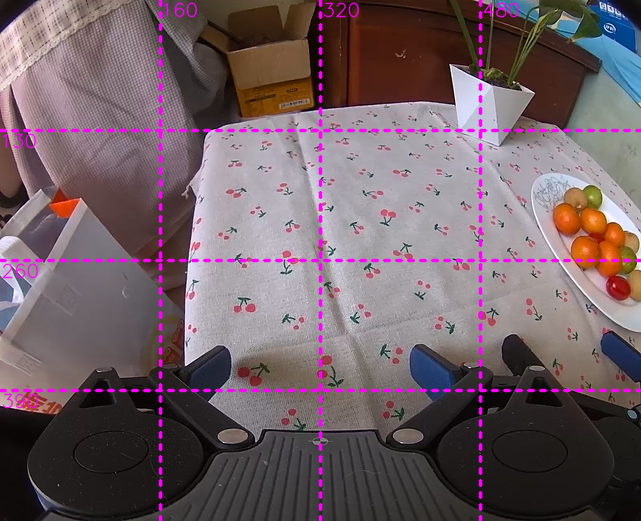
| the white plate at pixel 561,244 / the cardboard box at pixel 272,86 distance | 46.0 cm. |
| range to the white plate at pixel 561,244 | 19.8 cm. |
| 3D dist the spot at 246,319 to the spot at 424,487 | 14.8 cm. |
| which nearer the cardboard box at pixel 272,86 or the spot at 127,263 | The spot at 127,263. |
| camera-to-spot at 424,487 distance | 4.4 cm. |
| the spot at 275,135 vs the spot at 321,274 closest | The spot at 321,274. |
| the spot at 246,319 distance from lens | 17.6 cm. |
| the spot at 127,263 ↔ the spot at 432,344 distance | 33.7 cm. |
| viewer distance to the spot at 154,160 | 36.5 cm. |
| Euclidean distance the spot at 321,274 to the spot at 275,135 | 18.8 cm. |
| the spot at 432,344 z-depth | 16.6 cm. |
